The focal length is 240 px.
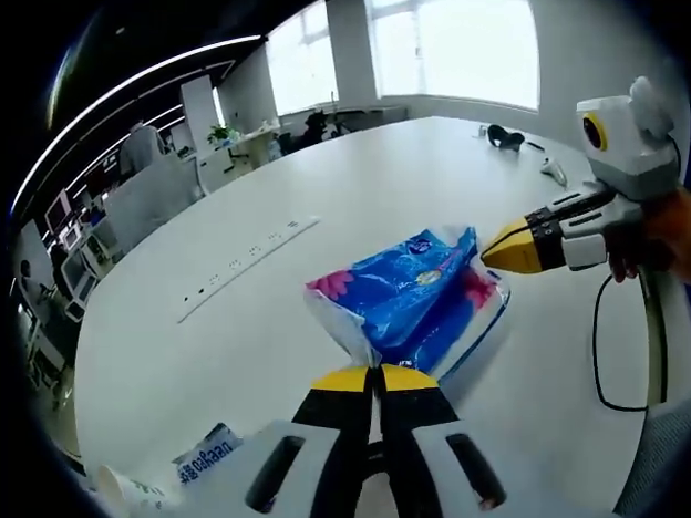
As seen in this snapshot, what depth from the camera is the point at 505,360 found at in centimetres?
16.2

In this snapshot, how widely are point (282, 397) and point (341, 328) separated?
11.6 cm

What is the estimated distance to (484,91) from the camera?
54.78 inches

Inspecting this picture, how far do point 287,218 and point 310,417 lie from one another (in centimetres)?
40.2

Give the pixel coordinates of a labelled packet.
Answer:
[210,452]

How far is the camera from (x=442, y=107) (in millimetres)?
1763

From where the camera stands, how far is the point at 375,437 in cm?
14.2

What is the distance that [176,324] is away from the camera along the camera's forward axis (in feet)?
0.890

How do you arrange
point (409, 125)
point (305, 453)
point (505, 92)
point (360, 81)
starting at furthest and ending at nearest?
1. point (360, 81)
2. point (505, 92)
3. point (409, 125)
4. point (305, 453)

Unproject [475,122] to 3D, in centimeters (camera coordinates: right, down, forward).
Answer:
(82.7, -91.4, 117.2)

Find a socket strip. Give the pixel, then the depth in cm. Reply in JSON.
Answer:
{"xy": [250, 260], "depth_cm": 35.2}

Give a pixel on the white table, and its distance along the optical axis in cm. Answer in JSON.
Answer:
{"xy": [357, 182], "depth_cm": 51.5}

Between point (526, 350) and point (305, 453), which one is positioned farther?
point (526, 350)

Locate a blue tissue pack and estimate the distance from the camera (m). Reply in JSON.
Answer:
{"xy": [416, 293], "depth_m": 0.143}

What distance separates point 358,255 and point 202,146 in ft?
17.738

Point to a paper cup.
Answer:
(127, 493)

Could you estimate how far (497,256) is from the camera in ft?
0.462

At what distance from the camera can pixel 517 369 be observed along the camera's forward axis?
15.1cm

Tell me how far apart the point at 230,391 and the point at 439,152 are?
769 millimetres

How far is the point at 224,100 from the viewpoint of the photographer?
437.2cm

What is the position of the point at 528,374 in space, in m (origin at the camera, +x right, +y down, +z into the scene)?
(0.162, 0.104, 0.143)

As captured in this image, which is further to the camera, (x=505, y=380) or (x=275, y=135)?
(x=275, y=135)
